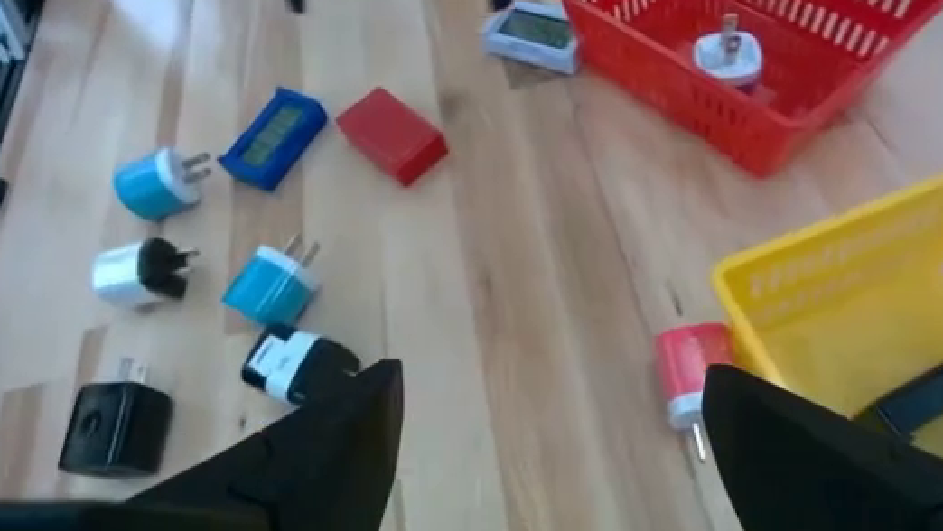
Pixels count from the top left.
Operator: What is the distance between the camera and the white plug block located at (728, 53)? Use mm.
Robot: Roughly 275 millimeters
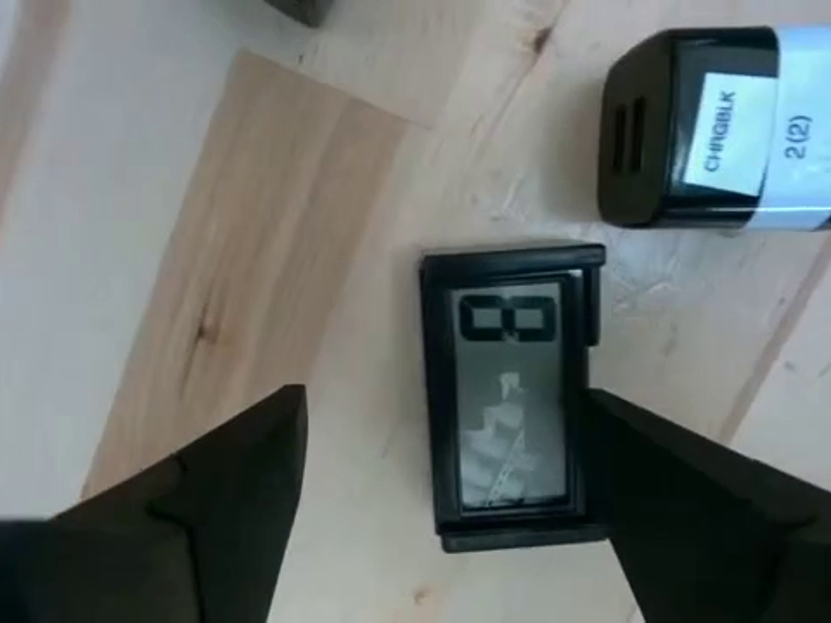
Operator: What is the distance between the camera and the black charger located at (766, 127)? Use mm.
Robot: Roughly 86 millimeters
